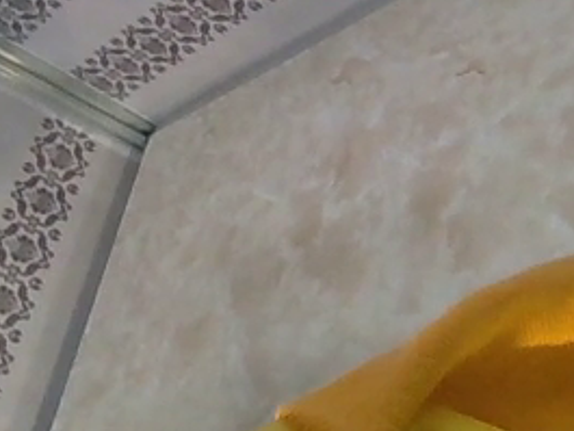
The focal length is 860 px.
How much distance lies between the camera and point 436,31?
634mm

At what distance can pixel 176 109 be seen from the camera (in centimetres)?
100.0

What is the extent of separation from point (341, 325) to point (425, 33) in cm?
23.5

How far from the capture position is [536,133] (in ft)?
1.652

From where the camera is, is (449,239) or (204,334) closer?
(449,239)

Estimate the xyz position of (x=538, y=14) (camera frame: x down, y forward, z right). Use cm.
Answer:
(-13.4, 54.9, 16.8)

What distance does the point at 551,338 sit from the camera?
0.106 meters

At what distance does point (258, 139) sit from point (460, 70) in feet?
0.823

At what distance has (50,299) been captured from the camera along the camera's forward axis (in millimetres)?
978

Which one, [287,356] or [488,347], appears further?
[287,356]

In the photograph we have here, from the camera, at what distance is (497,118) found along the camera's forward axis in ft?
1.765

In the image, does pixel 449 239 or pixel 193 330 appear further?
pixel 193 330

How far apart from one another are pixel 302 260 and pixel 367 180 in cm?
7.9

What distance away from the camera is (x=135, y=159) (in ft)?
3.502

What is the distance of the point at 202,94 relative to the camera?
0.958 m

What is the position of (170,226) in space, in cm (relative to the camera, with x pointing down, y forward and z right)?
(0.9, 86.1, -11.4)

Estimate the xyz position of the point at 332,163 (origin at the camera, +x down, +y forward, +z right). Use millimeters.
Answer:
(-42, 673, 37)

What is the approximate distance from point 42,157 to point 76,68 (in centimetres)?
11.0

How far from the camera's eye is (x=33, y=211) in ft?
3.232

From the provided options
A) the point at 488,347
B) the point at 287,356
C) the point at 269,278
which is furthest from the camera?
the point at 269,278

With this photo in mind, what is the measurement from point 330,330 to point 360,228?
0.242 feet

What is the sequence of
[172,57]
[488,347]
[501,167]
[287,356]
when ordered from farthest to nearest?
1. [172,57]
2. [287,356]
3. [501,167]
4. [488,347]

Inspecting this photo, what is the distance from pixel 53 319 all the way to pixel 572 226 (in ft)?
2.201
